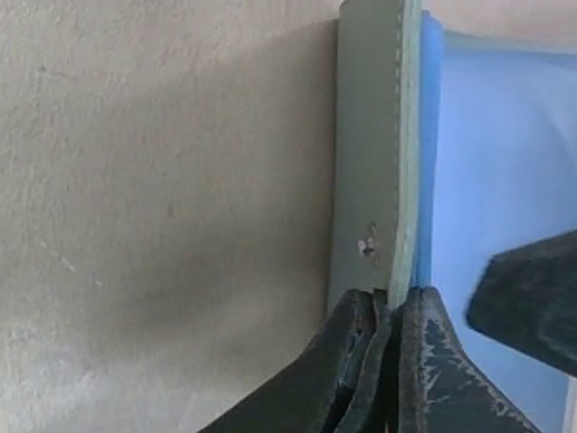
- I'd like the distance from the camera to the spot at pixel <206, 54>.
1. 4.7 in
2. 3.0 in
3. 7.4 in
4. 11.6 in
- 3
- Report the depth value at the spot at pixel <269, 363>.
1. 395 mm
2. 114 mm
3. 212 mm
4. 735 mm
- 3
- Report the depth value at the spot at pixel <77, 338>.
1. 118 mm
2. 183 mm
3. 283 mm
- 2
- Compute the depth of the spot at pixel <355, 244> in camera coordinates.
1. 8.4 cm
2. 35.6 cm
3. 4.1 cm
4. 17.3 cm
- 4
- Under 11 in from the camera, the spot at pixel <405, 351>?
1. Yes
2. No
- 1
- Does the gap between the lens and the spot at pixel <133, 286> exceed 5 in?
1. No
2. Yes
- 2
